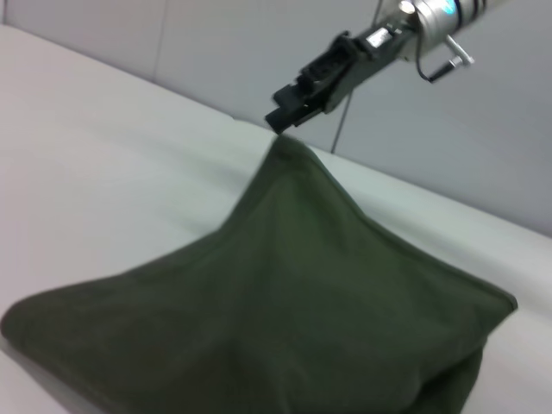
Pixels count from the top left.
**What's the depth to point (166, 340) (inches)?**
12.4

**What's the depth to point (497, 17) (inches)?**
29.0

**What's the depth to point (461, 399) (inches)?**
14.2

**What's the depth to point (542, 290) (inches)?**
22.6

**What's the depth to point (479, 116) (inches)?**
30.8

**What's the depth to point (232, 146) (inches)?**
30.1

